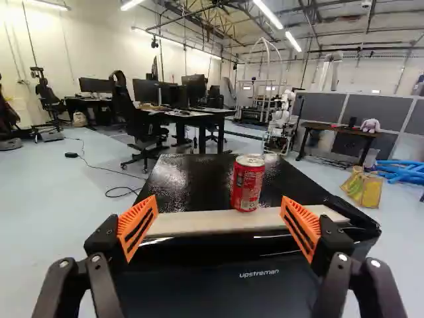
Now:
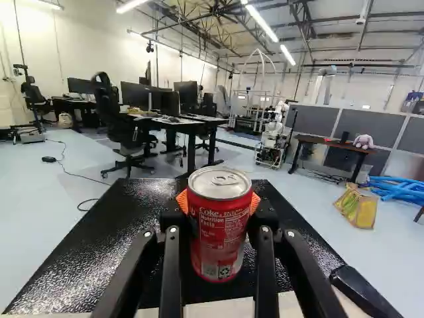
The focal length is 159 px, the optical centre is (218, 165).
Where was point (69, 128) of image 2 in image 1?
[83, 127]
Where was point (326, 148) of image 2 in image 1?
[334, 134]
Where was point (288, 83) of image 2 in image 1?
[294, 71]
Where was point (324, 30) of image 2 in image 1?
[330, 14]
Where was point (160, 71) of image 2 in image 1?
[165, 66]
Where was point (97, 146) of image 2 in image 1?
[112, 142]
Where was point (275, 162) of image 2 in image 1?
[282, 150]
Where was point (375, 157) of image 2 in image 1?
[382, 141]
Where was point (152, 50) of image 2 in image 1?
[156, 45]
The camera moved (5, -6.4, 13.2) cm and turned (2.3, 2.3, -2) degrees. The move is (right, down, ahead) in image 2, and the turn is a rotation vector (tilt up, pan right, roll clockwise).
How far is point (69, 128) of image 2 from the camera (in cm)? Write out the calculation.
Same point in image 1: (83, 127)
Lens distortion: small
Corrected for the turn = (83, 127) rotated by (-2.3, -2.3, 2) degrees = (74, 128)
Parallax in x = 74 - 69 = 5 px, too small to triangulate
Estimated depth ~ 425.5 cm
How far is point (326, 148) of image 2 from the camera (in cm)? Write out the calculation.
Same point in image 1: (334, 134)
Lens distortion: small
Corrected for the turn = (334, 134) rotated by (-2.3, -2.3, 2) degrees = (325, 145)
Parallax in y = 145 - 148 = -3 px, too small to triangulate
Estimated depth ~ 295.8 cm
